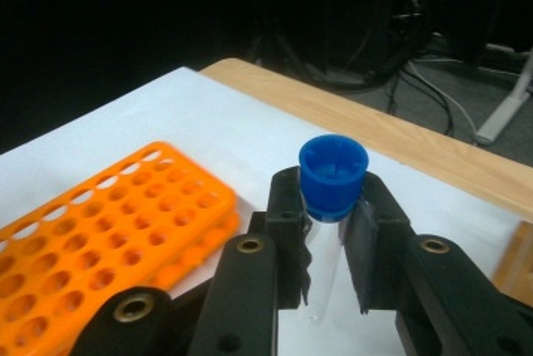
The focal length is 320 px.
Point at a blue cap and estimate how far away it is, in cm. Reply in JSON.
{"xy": [332, 155], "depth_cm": 7.3}
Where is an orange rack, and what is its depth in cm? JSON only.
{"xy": [133, 228], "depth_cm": 24.5}
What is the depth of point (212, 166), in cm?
36.1
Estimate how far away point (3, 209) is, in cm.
33.7
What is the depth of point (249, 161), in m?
0.36
